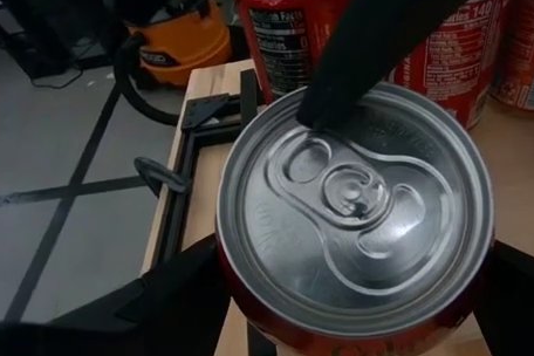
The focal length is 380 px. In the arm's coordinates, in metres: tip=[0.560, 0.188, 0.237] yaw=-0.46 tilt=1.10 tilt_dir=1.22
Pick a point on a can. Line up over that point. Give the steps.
Can: pixel (355, 210)
Spot straight below the gripper: (350, 251)
Offset right in the image ≈ 0.004 m
Offset up in the image ≈ -0.008 m, ignoring height (the point only appears above the landing spot because of the viewpoint)
Image right, in the arm's axes = (cos(yaw), sin(yaw)) = (cos(-0.46), sin(-0.46)) = (0.896, -0.444)
Image up, in the arm's axes = (-sin(yaw), cos(yaw)) = (0.444, 0.896)
Move = offset right · image right + offset up · image up = 0.004 · (0.896, -0.444) + (-0.008) · (0.444, 0.896) = (0.000, -0.009) m
Goal = tip + move = (0.560, 0.188) + (0.000, -0.009) = (0.560, 0.179) m
Distance to move = √(0.000² + (-0.009)²) = 0.009 m
Already lined up (within 0.02 m)? 0.009 < 0.02, so yes
